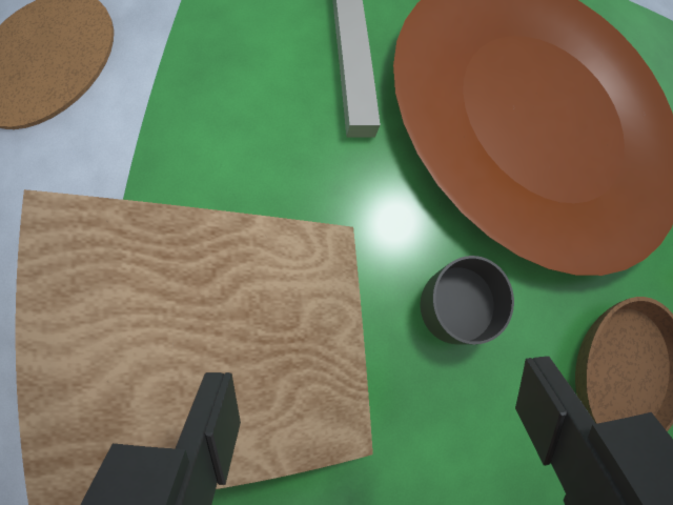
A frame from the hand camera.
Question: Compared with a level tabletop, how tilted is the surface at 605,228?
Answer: 16°.

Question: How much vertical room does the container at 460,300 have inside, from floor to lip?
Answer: 0.018 metres.

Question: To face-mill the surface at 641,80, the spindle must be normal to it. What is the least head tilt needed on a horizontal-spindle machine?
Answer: 74°.

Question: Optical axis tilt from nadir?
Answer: 14°.

